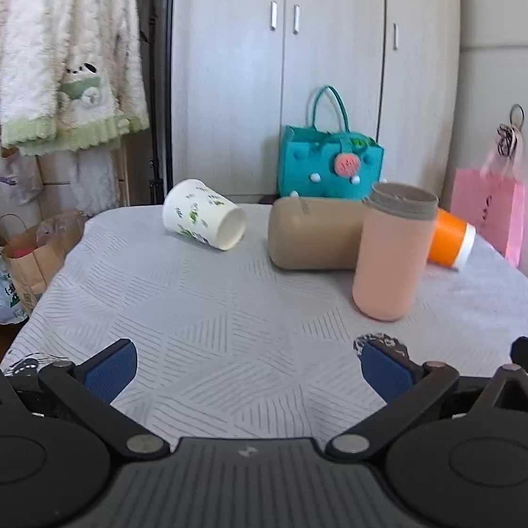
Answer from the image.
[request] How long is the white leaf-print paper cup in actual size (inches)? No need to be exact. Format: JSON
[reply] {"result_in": 4}
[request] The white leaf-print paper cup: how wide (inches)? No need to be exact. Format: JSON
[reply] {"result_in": 2}
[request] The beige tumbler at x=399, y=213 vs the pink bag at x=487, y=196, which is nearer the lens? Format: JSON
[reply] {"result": "beige tumbler"}
